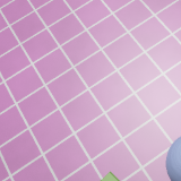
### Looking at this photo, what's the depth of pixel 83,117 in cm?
Roughly 35.8 centimeters from the viewpoint.

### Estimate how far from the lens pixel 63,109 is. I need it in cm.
Close to 36.8 centimeters.

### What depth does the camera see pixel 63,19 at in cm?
I'd say 42.0 centimeters.

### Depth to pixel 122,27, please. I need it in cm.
It's 39.2 centimeters away.

